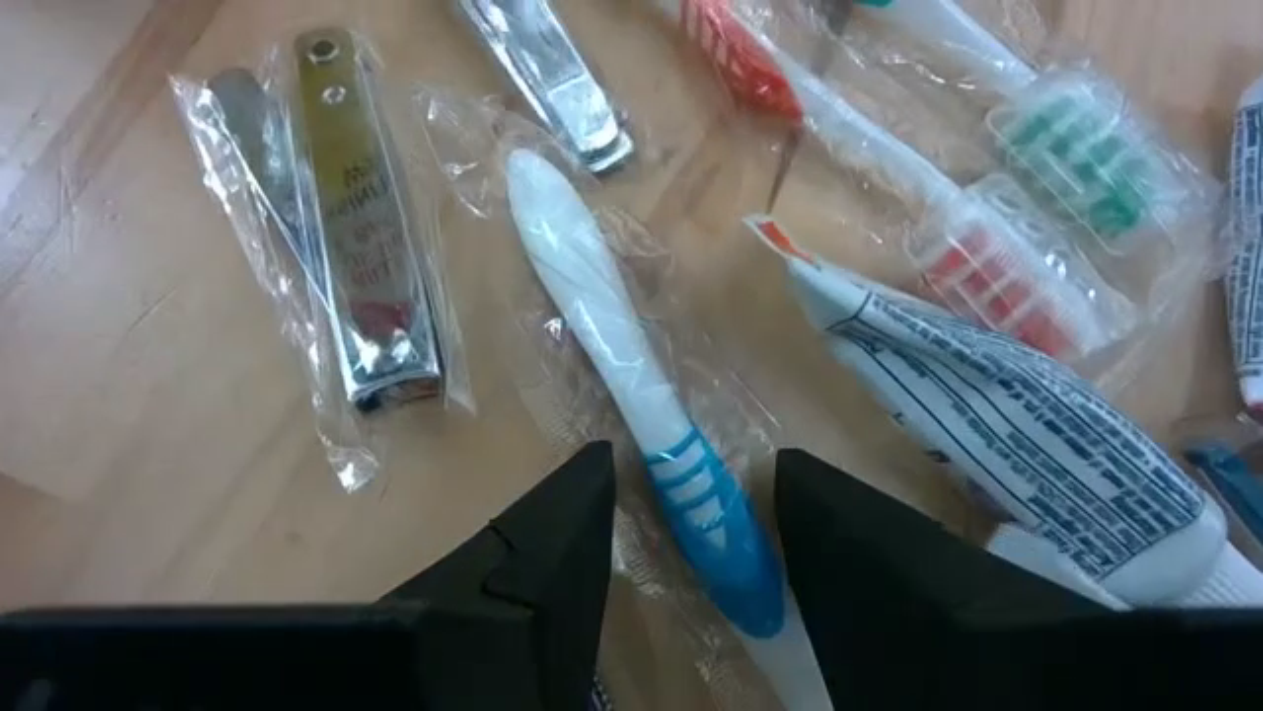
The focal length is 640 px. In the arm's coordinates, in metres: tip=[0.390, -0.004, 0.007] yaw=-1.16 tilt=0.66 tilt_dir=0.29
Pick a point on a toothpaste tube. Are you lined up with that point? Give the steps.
Toothpaste tube: pixel (1027, 435)
Spot straight below the gripper: (696, 472)
Error right in the picture ≈ 0.047 m
Error up in the picture ≈ 0.003 m
Picture right, in the arm's axes = (cos(yaw), sin(yaw)) = (cos(-1.16), sin(-1.16)) = (0.399, -0.917)
Picture up, in the arm's axes = (-sin(yaw), cos(yaw)) = (0.917, 0.399)
Move = error right × picture right + error up × picture up = 0.047 × (0.399, -0.917) + 0.003 × (0.917, 0.399) = (0.022, -0.042) m
Target = tip + move = (0.390, -0.004) + (0.022, -0.042) = (0.412, -0.046) m
Length of the move = √(0.022² + (-0.042)²) = 0.047 m
Lined up (within 0.02 m)? 0.047 ≥ 0.02, so no
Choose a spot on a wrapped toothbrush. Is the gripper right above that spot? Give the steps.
Wrapped toothbrush: pixel (632, 376)
Spot straight below the gripper: (696, 472)
Error right in the picture ≈ -0.012 m
Error up in the picture ≈ 0.016 m
Picture right, in the arm's axes = (cos(yaw), sin(yaw)) = (cos(-1.16), sin(-1.16)) = (0.399, -0.917)
Picture up, in the arm's axes = (-sin(yaw), cos(yaw)) = (0.917, 0.399)
Move = error right × picture right + error up × picture up = -0.012 × (0.399, -0.917) + 0.016 × (0.917, 0.399) = (0.010, 0.017) m
Target = tip + move = (0.390, -0.004) + (0.010, 0.017) = (0.400, 0.013) m
Length of the move = √(0.010² + 0.017²) = 0.01972 m
Lined up (within 0.02 m)? 0.01972 < 0.02, so yes
